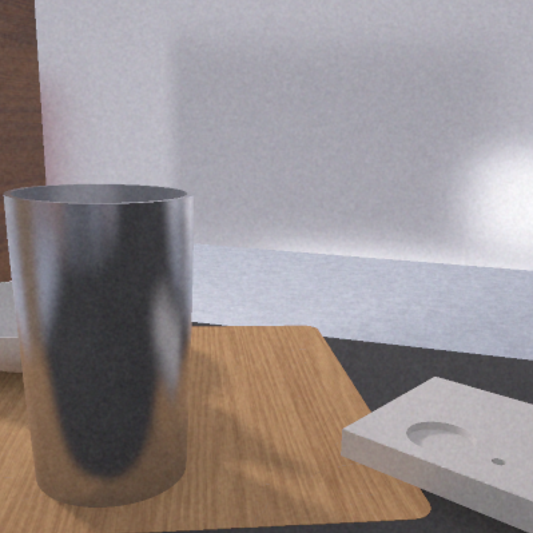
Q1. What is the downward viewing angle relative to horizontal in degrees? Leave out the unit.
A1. 12

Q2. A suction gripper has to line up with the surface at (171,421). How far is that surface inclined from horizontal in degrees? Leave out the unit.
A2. 87

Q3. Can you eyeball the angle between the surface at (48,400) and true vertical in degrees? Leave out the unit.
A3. 2

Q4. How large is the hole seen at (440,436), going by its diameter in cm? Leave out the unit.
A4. 4.3

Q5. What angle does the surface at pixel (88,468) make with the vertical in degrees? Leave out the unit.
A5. 3

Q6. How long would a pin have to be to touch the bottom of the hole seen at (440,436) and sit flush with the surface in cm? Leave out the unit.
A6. 0.5

